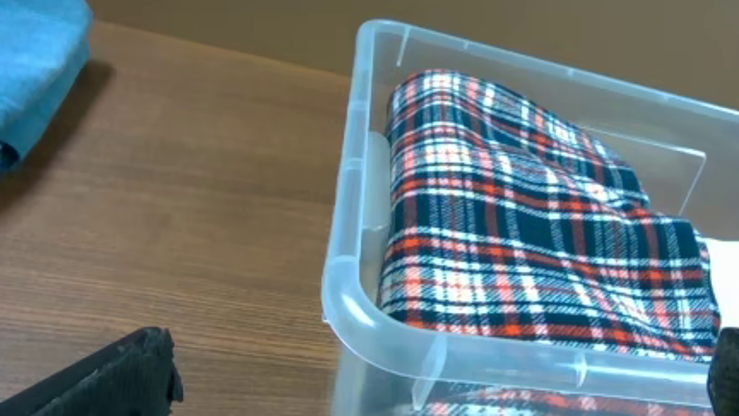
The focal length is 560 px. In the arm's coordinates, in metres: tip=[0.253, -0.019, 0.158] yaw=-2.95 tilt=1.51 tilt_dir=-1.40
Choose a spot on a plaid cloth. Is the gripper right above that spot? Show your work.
Plaid cloth: at (537, 257)
Where the gripper would land: below the image
Offset right in the image ≈ 0.064 m
Offset up in the image ≈ 0.128 m
Image right, in the arm's axes = (cos(yaw), sin(yaw)) = (cos(-2.95), sin(-2.95)) = (-0.982, -0.190)
Image up, in the arm's axes = (-sin(yaw), cos(yaw)) = (0.190, -0.982)
Move = offset right × image right + offset up × image up = 0.064 × (-0.982, -0.190) + 0.128 × (0.190, -0.982) = (-0.039, -0.138) m
New position = tip + move = (0.253, -0.019) + (-0.039, -0.138) = (0.214, -0.157) m
Distance to move = √((-0.039)² + (-0.138)²) = 0.143 m
Lined up (within 0.02 m)? 0.143 ≥ 0.02, so no
